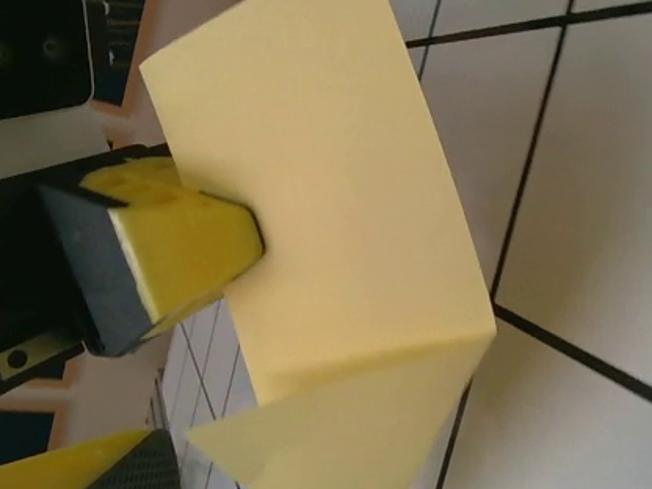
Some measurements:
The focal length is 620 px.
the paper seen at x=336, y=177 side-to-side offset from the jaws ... Left by 0.8in
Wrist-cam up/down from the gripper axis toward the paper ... Up
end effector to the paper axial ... 3.0in
